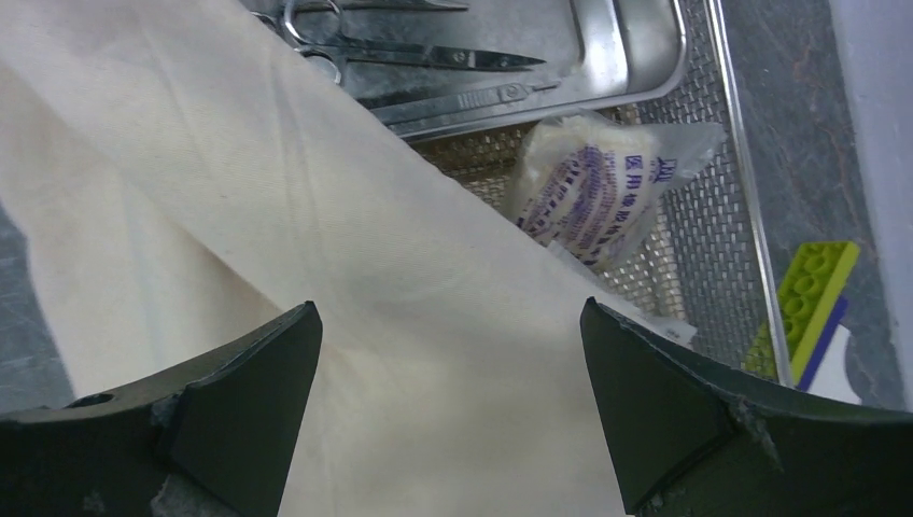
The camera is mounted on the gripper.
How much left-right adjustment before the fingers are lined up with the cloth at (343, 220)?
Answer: Around 0.04 m to the left.
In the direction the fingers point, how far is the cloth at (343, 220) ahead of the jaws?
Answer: 0.05 m along the approach axis.
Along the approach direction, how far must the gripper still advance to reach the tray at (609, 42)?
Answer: 0.20 m more.
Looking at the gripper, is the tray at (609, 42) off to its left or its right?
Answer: That's right.
